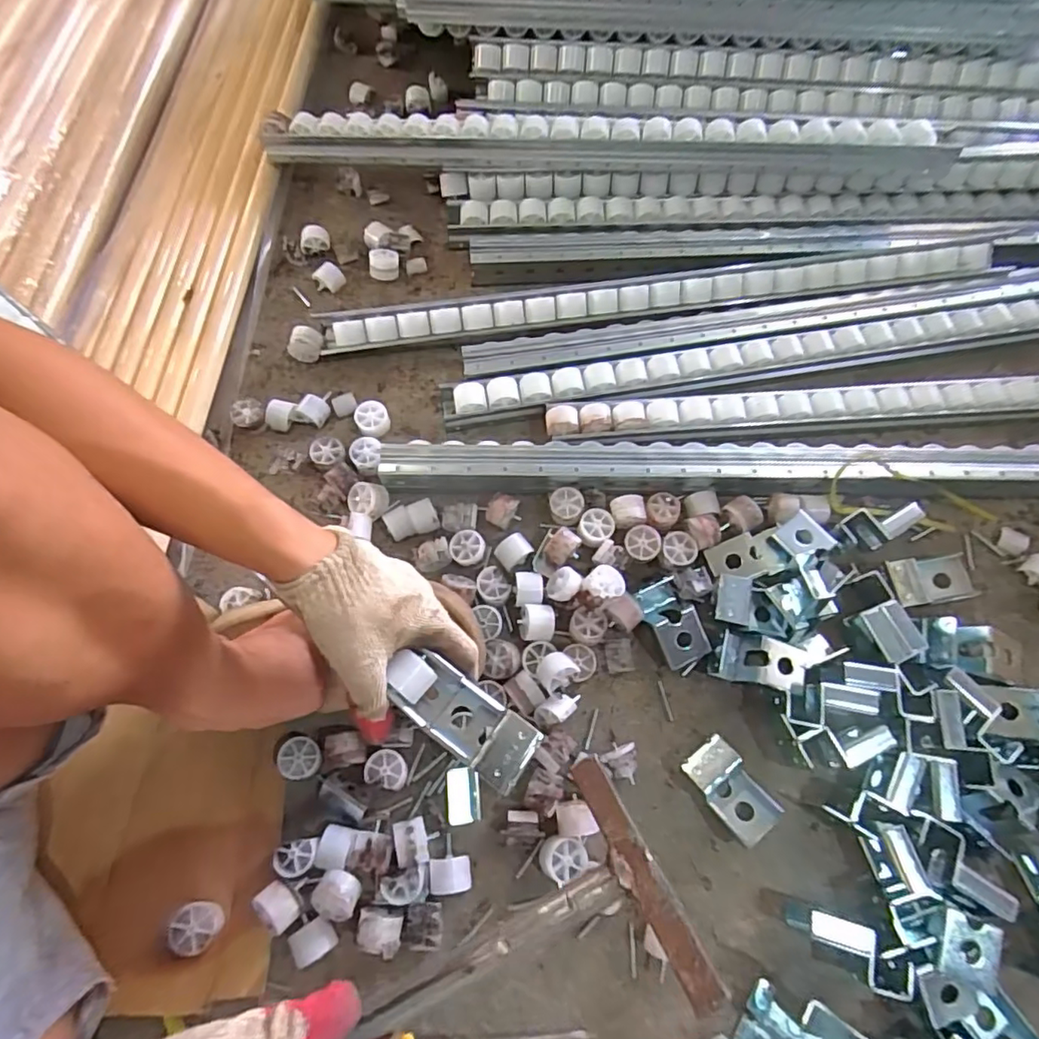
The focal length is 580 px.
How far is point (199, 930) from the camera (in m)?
0.44
